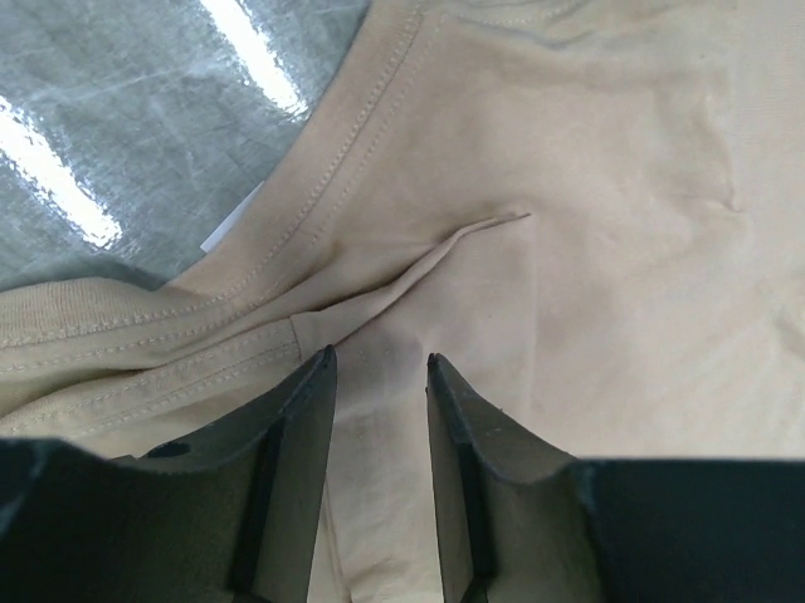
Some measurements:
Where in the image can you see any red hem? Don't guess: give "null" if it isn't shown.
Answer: null
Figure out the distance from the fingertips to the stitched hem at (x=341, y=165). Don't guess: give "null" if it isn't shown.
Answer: 6.9 cm.
